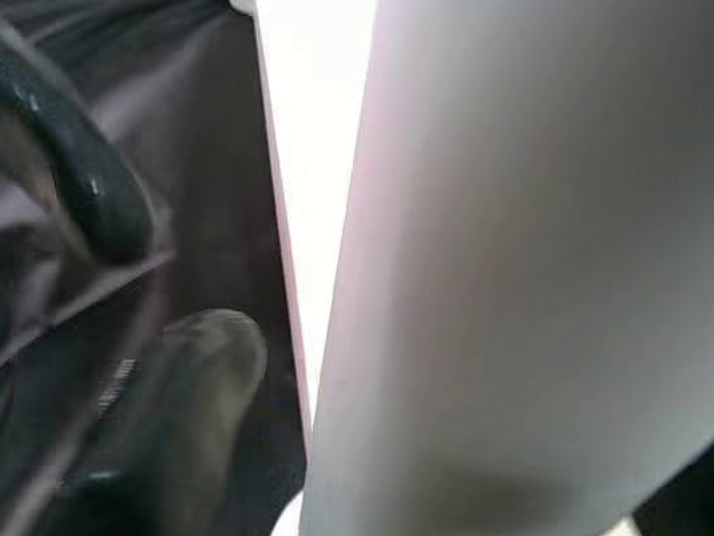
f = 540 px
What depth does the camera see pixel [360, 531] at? 7.6 cm
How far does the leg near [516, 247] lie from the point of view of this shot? 5.3 cm
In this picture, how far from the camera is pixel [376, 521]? 7.3 cm
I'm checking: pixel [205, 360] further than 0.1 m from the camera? No
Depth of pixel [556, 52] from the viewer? 4.6 cm
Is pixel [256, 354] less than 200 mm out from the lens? Yes
